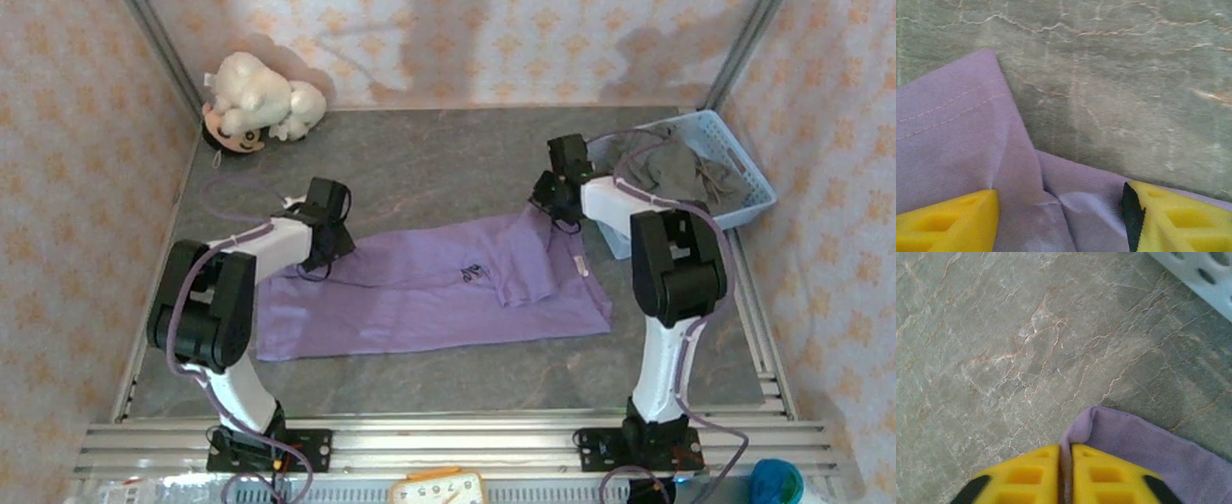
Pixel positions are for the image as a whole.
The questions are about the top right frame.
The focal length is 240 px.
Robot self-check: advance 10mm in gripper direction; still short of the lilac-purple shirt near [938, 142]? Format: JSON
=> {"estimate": true}
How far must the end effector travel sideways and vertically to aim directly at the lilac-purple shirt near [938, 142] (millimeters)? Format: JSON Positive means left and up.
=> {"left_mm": 55, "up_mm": 10}
